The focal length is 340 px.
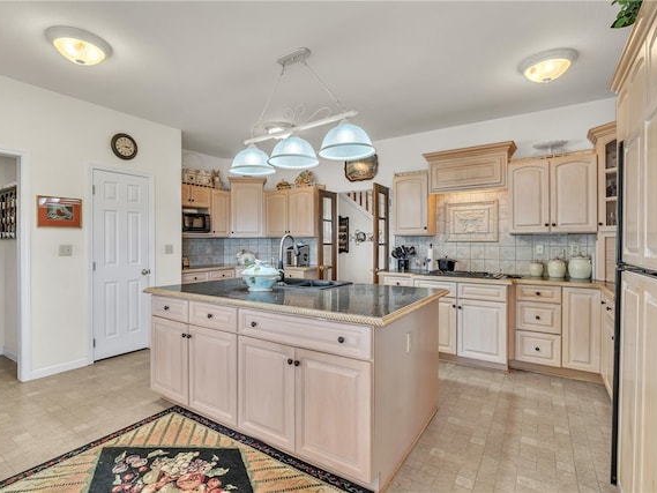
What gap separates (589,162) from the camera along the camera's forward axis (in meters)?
3.33

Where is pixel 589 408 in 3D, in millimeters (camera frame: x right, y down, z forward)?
(2026, 1257, 2730)

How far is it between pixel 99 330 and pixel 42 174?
1693 millimetres

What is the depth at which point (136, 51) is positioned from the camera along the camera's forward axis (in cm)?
257

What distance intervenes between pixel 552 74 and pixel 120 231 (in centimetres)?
447

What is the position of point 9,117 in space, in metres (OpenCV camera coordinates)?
(-2.88, -1.17, 3.02)

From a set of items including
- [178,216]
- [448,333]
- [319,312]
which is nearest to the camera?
[319,312]

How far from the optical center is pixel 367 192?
5.48m

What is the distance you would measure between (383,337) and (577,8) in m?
2.35

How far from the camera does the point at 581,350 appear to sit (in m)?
3.23

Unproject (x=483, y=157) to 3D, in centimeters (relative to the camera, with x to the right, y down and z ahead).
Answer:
(169, -97, 381)

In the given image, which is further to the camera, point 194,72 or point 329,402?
point 194,72

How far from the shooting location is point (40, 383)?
10.1 ft

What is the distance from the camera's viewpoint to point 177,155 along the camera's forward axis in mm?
4427

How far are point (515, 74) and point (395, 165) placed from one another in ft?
6.28

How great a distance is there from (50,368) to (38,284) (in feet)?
2.74

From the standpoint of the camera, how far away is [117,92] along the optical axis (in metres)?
3.30

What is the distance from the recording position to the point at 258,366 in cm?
207

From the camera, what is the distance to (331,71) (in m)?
2.89

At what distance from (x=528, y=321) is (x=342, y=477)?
8.39 ft

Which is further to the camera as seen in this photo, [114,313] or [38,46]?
[114,313]

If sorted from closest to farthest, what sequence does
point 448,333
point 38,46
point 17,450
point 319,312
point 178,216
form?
point 319,312 < point 17,450 < point 38,46 < point 448,333 < point 178,216

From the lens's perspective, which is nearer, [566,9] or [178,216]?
[566,9]
